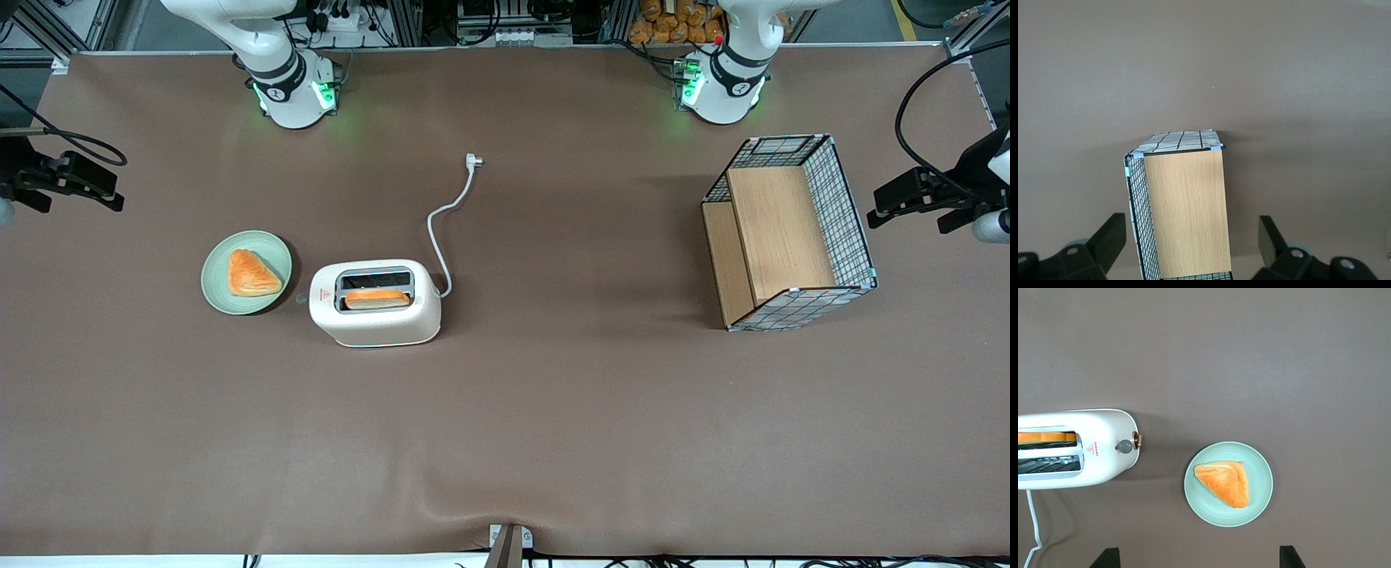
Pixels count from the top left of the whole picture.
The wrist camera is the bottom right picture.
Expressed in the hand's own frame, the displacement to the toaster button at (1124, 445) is 156 mm left, 23 mm up and 316 mm forward.
